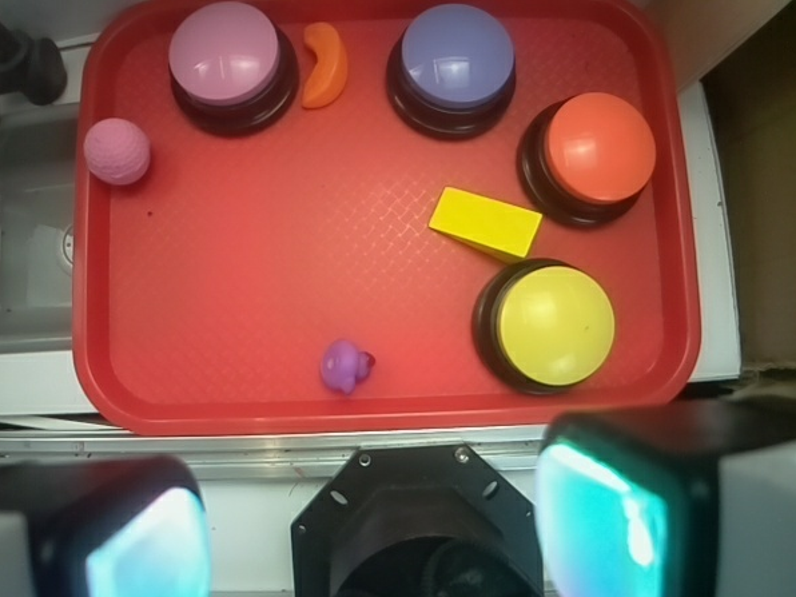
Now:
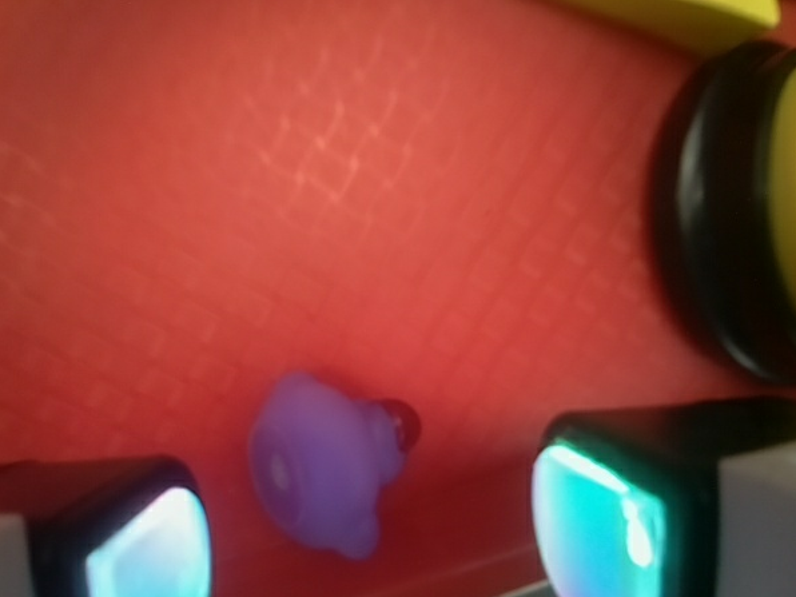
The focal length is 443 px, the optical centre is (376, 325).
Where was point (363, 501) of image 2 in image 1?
[352, 374]
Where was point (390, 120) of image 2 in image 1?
[389, 269]
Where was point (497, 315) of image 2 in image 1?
[411, 339]
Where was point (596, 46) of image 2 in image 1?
[465, 255]
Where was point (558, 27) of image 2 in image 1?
[453, 248]
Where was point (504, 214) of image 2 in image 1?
[420, 305]
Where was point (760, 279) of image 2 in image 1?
[494, 342]
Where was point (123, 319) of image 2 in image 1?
[291, 311]
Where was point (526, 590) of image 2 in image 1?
[399, 432]
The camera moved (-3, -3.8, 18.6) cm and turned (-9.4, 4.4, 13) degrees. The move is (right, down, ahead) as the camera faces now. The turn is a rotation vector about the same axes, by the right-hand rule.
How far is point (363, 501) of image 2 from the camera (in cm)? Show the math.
Match in image 1: (352, 374)
Lens distortion: small
With the camera's turn undone = (352, 374) rotated by (9.4, -4.4, -13) degrees = (322, 310)
Disparity in y = 310 - 501 = -191 px
Pixels from centre = 310 - 325 = -15 px
Depth = (focal length × move down - pixels from centre × move ahead) / disparity = (443 × (-3.8) - (-15) × 18.6) / (-191) = (-1683.4 - (-279)) / (-191) = -1404.4 / (-191) = 7.4 cm
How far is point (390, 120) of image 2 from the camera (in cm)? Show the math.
Match in image 1: (389, 269)
Lens distortion: small
With the camera's turn undone = (389, 269) rotated by (9.4, -4.4, -13) degrees = (333, 196)
Disparity in y = 196 - 120 = 76 px
Pixels from centre = 196 - 325 = -129 px
Depth = (focal length × move down - pixels from centre × move ahead) / disparity = (443 × (-3.8) - (-129) × 18.6) / 76 = (-1683.4 - (-2399.4)) / 76 = 716 / 76 = 9.4 cm
